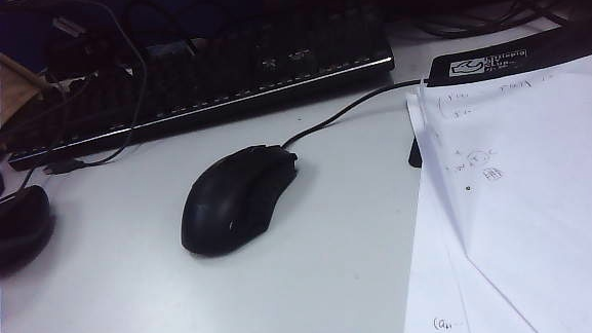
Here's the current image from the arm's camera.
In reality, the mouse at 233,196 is 6.3 cm wide.
